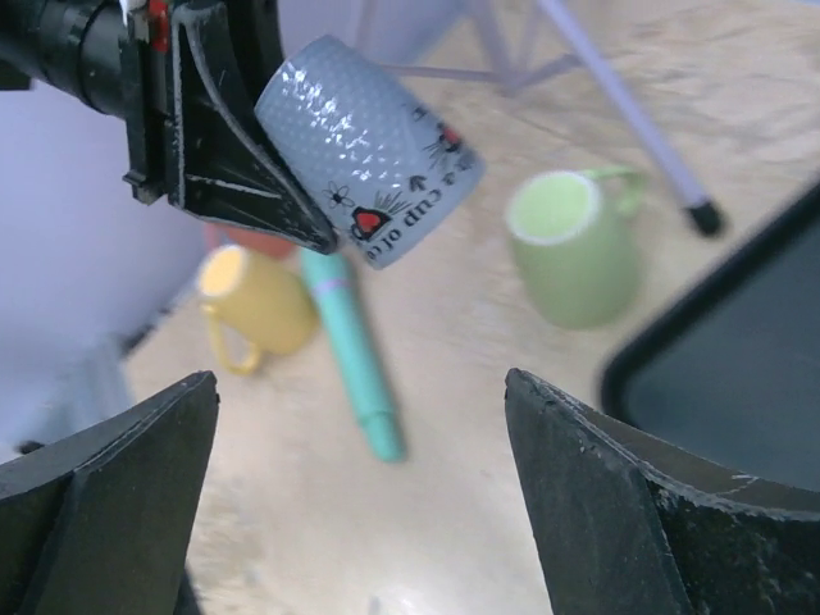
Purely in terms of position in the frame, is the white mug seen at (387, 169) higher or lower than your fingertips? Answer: higher
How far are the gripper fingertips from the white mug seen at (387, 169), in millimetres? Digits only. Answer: 113
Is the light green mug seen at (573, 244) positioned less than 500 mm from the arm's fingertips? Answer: yes
